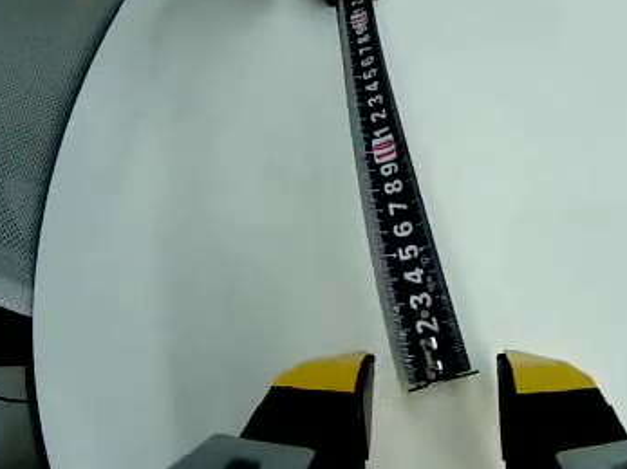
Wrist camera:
How far does the spot at pixel (318,381) lie from the point of view of this shot?
A: 16.3 centimetres
B: 9.8 centimetres
-> B
Which has more distance from the camera: the spot at pixel (418,186) or the spot at pixel (326,134)?
A: the spot at pixel (418,186)
B: the spot at pixel (326,134)
-> B
So how far is the spot at pixel (396,350) from the spot at pixel (318,381)?
A: 12.8 centimetres
B: 2.6 centimetres
C: 5.8 centimetres
D: 1.2 centimetres
-> C
Of the two, the spot at pixel (346,118) and the spot at pixel (205,11), which is closest to the camera?
A: the spot at pixel (346,118)
B: the spot at pixel (205,11)
-> A
Estimate depth: the spot at pixel (396,350).
A: 29.0 centimetres
B: 7.4 centimetres
C: 14.6 centimetres
-> C
How far away does the spot at pixel (515,303) sit from the point where this was shot?
A: 57.7 centimetres
B: 117.7 centimetres
C: 13.9 centimetres
D: 28.3 centimetres
-> C
